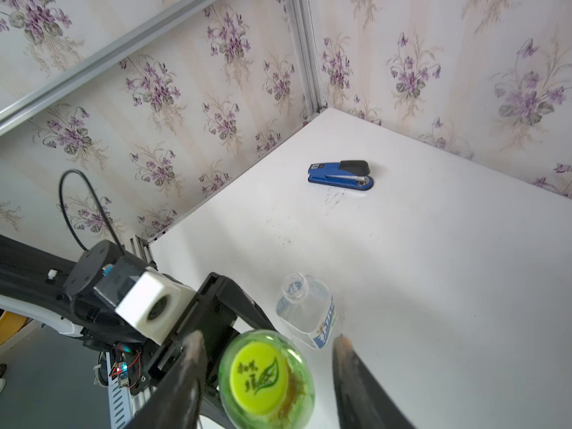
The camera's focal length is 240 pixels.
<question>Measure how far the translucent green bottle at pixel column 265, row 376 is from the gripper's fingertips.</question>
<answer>3.1 centimetres</answer>
